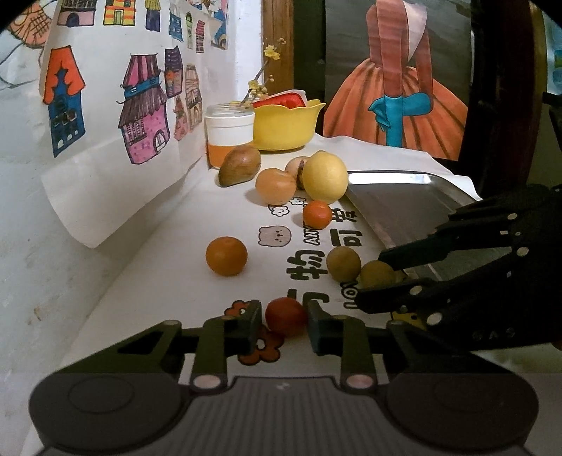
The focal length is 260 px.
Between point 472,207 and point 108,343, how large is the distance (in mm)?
273

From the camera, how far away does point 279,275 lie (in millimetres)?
207

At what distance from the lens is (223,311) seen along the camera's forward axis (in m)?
0.17

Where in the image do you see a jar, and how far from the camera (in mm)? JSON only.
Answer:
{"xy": [229, 135], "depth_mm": 382}

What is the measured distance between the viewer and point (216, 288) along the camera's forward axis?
19.3 cm

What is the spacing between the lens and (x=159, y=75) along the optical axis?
209 millimetres

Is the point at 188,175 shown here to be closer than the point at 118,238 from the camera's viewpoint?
No

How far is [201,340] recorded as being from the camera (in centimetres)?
8.3

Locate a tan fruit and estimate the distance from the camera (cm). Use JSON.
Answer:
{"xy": [275, 186], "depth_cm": 28.9}

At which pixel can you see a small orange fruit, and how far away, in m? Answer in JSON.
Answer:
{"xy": [317, 214], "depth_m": 0.255}

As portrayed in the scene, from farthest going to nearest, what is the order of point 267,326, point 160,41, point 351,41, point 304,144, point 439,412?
point 351,41 > point 304,144 > point 160,41 > point 267,326 > point 439,412

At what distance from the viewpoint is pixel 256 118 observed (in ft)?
1.42

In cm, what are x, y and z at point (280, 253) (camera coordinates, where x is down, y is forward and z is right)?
(0.9, 23.2, -0.2)

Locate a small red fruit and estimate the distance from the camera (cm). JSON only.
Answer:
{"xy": [285, 315], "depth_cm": 14.9}

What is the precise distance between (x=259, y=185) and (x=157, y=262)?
0.471 feet

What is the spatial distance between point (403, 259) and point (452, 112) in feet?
3.20

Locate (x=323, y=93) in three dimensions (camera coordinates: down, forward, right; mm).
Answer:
(-506, 766, 134)

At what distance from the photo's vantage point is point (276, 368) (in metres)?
0.14

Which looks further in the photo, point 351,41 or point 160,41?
point 351,41

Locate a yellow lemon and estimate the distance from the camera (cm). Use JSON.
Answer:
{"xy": [325, 180], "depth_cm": 29.0}

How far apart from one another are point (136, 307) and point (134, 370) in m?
0.13

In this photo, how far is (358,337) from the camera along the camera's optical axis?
0.09 metres
